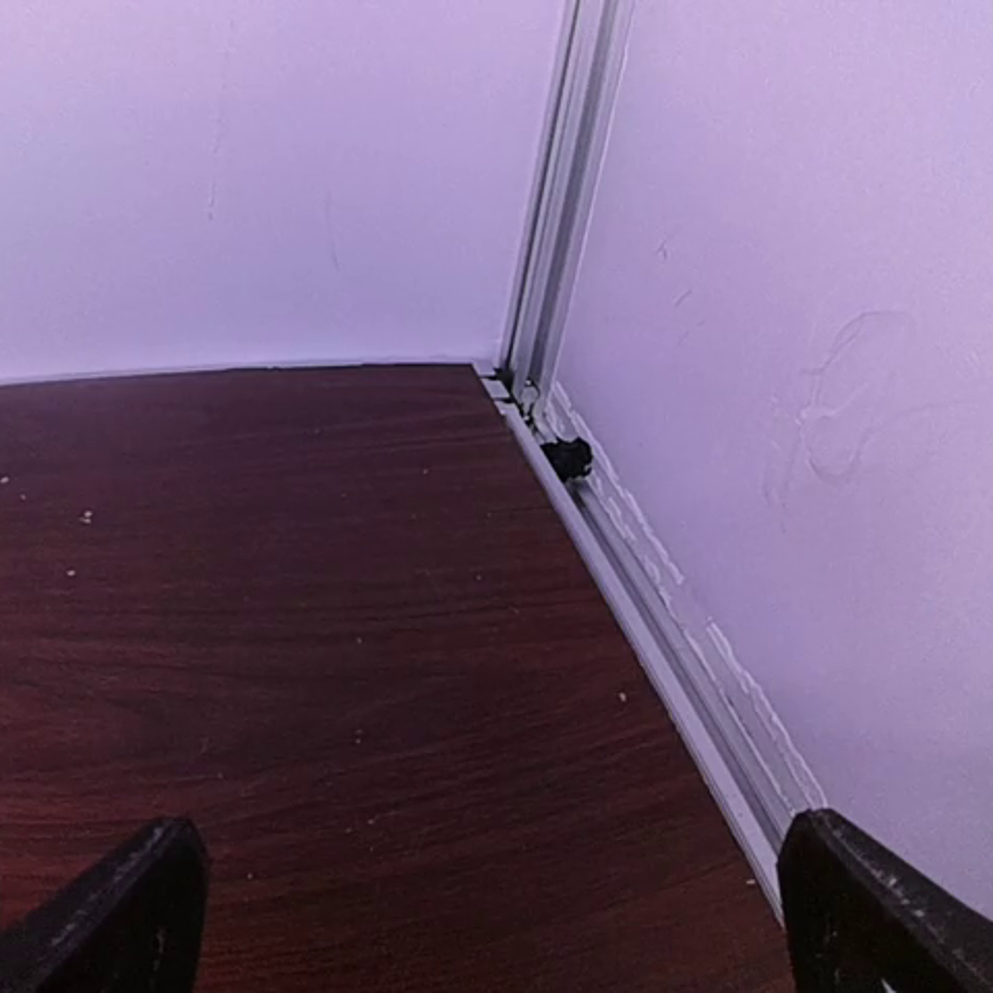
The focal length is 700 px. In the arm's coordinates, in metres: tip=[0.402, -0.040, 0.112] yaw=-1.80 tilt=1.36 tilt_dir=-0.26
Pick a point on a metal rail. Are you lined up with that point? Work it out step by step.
Metal rail: at (660, 600)
Going straight down, the gripper lands: below the picture
Gap right in the picture ≈ 0.103 m
Gap up in the picture ≈ 0.202 m
Picture right, in the arm's axes = (cos(yaw), sin(yaw)) = (cos(-1.80), sin(-1.80)) = (-0.227, -0.974)
Picture up, in the arm's axes = (-sin(yaw), cos(yaw)) = (0.974, -0.227)
Move = gap right × picture right + gap up × picture up = 0.103 × (-0.227, -0.974) + 0.202 × (0.974, -0.227) = (0.173, -0.146) m
Target = tip + move = (0.402, -0.040) + (0.173, -0.146) = (0.575, -0.186) m
Length of the move = √(0.173² + (-0.146)²) = 0.226 m
Lined up (within 0.02 m)? 0.226 ≥ 0.02, so no
